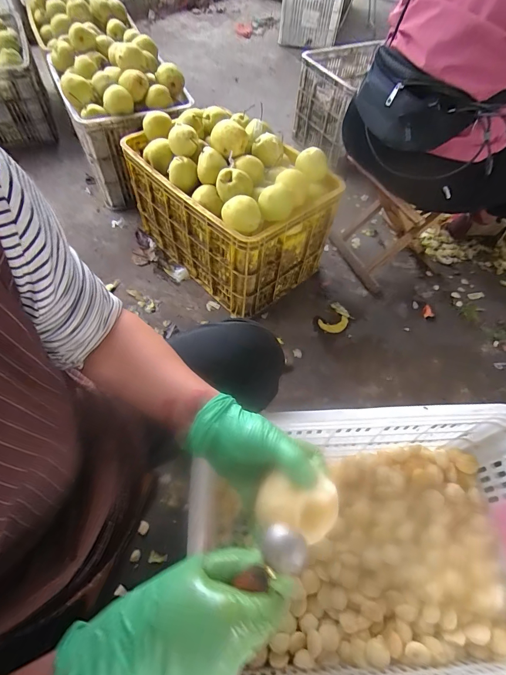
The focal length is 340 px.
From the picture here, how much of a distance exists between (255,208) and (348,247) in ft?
1.825

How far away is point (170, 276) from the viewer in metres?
1.073

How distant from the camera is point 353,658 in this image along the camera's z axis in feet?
1.808

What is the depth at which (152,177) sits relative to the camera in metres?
0.882

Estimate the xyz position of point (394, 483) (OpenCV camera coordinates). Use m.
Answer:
(0.266, 0.276, 0.643)

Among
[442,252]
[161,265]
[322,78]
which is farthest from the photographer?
[322,78]

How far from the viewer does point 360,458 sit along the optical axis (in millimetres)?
678

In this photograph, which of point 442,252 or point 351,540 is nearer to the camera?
point 351,540

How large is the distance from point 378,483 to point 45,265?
0.654 meters

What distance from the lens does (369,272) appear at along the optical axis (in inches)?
44.55

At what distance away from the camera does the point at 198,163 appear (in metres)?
0.827

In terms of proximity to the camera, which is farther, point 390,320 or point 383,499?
point 390,320

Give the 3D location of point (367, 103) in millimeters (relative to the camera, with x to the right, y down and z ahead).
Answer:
(255, -523, 764)

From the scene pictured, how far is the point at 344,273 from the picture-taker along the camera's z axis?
1.135m

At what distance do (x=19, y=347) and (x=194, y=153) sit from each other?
0.735m

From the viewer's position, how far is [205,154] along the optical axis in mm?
813

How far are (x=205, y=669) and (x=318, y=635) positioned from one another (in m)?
0.463

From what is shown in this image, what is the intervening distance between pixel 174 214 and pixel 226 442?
2.481 ft

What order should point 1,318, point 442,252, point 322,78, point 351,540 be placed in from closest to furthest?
point 1,318 → point 351,540 → point 442,252 → point 322,78

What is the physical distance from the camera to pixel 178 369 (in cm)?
37.5

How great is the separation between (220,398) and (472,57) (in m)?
0.772

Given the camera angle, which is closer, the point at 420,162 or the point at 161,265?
the point at 420,162

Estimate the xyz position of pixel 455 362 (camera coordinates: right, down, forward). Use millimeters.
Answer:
(566, 70, 957)
